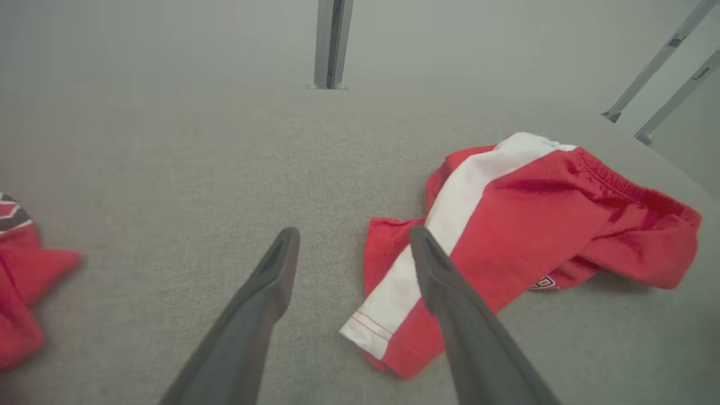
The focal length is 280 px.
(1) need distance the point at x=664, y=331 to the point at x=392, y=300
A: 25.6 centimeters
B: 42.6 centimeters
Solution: A
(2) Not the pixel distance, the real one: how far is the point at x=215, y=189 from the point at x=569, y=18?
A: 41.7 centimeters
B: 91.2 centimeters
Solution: B
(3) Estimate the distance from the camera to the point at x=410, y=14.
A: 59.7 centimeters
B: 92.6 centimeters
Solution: A
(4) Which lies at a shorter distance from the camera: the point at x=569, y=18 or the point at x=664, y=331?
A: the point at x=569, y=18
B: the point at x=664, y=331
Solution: B
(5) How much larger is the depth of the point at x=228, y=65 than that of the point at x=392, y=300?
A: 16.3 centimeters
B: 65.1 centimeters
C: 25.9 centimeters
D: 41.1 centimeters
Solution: D
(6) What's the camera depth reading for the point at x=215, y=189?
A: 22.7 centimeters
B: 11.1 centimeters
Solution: A
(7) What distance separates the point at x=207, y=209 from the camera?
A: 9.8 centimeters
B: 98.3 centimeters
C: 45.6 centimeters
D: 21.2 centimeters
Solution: D
